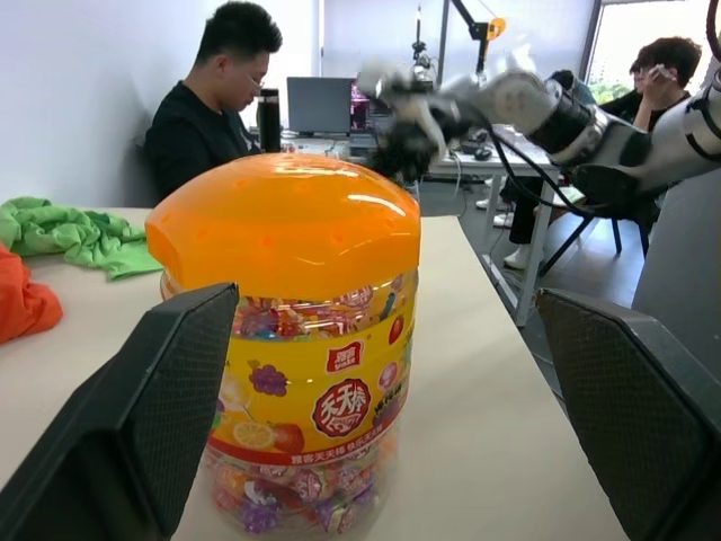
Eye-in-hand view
How far would I have to move to get from the yellow label located at <322, 393> to the person located at <213, 100> in a straight line (millimetres)? Roughly is fine. Answer: 1042
Is the yellow label located at <322, 393> at less than 300 millimetres from the camera? Answer: Yes
Using depth, how far is the spot at <586, 405> from the spot at <258, 317> (millimetres)? Roughly is fine. Answer: 125
Given 200 millimetres, is the spot at <447, 108> nearer the camera than that? Answer: No
Relative to the camera, is the spot at <159, 317> farther off than the person located at <213, 100>? Answer: No
Camera-to-spot at <586, 405> range (millimetres)? Roughly is fine. Answer: 81
The spot at <394, 245> — depth (millimetres)? Roughly is fine. Answer: 184
depth from camera for the spot at <258, 317>
(in millimetres) Roughly is fine. Answer: 175
